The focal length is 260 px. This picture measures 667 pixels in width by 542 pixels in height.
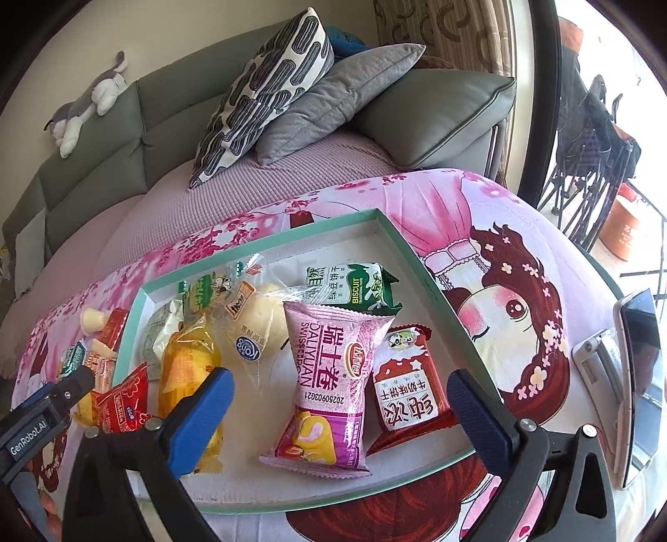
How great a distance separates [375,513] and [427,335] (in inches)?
4.86

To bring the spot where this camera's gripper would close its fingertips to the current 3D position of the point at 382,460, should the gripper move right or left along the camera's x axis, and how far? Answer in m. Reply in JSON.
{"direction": "right", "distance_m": 0.026}

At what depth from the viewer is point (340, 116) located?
0.412 m

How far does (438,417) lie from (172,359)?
174mm

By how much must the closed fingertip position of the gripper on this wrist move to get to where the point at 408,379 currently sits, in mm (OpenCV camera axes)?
(40, 14, 12)

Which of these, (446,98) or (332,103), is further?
(332,103)

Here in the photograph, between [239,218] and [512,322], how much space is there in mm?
350

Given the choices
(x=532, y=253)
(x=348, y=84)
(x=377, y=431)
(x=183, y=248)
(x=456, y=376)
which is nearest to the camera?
(x=456, y=376)

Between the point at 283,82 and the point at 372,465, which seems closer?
the point at 372,465

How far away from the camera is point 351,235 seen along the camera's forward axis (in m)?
0.264

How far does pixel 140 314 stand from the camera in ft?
0.748

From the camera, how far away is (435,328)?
181 mm

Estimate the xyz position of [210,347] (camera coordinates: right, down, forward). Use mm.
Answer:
(-92, 38, 166)

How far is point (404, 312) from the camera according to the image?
0.649ft

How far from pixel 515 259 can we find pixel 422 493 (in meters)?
0.226

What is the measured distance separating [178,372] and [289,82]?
17.78 inches

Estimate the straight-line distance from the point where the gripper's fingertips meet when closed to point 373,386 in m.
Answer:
0.032

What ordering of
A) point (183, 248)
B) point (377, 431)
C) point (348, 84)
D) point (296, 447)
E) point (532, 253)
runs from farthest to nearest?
point (348, 84) → point (183, 248) → point (532, 253) → point (377, 431) → point (296, 447)

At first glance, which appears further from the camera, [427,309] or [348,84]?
[348,84]

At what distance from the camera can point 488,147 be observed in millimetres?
382

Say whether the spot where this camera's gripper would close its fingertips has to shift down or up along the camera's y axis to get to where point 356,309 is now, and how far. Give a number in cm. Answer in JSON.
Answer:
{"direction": "up", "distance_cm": 2.6}

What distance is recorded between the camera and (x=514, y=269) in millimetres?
207

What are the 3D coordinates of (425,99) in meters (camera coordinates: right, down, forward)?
(0.156, -0.347, 0.340)

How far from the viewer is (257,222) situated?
0.313 meters

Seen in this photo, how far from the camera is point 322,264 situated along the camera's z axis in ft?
0.824

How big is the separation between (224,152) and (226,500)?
20.86 inches

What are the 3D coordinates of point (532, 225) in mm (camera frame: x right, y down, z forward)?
(244, -87, 245)
